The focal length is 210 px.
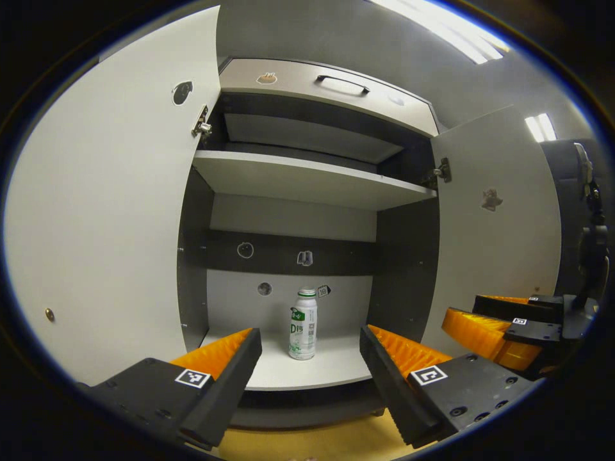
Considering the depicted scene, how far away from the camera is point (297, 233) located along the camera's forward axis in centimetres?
56.6

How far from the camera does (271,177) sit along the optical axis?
0.386 metres

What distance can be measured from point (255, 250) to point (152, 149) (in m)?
0.416

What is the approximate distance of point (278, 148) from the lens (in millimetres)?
578

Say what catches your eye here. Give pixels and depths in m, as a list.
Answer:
- bottle (303, 323): 0.385 m

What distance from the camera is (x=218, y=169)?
344 millimetres

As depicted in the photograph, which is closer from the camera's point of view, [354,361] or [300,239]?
[354,361]

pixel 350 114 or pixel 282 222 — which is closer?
pixel 350 114

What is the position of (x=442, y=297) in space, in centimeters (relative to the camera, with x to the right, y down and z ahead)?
(27.0, 15.1, 32.5)

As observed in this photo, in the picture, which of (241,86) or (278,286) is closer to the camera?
(241,86)

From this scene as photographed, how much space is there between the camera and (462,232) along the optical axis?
0.992 ft

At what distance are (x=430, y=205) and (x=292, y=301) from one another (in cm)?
46.1

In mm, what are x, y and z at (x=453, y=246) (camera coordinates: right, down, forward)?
(281, 34, 320)

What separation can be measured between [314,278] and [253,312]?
0.207 m

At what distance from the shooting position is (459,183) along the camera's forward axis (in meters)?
0.307

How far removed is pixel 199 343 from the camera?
1.211 feet

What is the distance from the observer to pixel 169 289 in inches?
8.87

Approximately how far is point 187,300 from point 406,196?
1.742 ft
